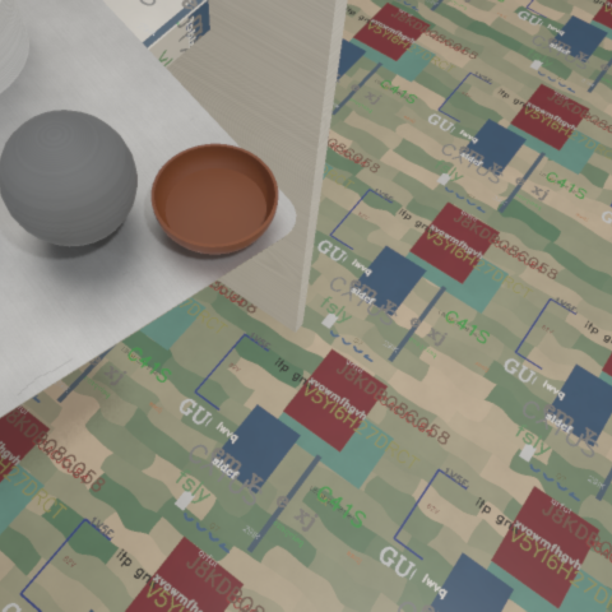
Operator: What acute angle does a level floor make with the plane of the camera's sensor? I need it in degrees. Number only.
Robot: 28
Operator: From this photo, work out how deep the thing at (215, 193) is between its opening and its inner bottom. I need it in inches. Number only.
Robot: 0.5
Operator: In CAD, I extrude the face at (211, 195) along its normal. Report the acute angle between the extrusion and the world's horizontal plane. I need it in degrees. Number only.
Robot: 90
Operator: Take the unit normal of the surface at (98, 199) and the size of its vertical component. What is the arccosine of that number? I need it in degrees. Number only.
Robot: 65
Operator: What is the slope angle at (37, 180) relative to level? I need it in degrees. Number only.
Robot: 39
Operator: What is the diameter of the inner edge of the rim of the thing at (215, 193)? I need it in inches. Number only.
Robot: 2.5
